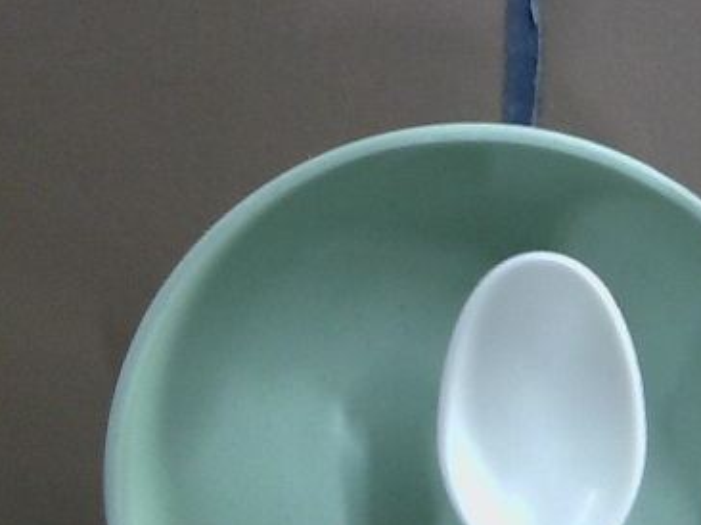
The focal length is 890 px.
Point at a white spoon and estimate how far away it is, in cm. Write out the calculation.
Position in the image: (542, 422)
Opposite edges: (439, 446), (644, 446)
Apparent span = 644 - 439 = 205 px
True span ~ 3.5 cm
Depth = focal length * true span / apparent span = 890 * 3.5 / 205 = 15.2 cm
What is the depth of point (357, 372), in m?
0.208
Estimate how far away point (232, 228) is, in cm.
15.9
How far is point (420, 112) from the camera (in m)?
0.214
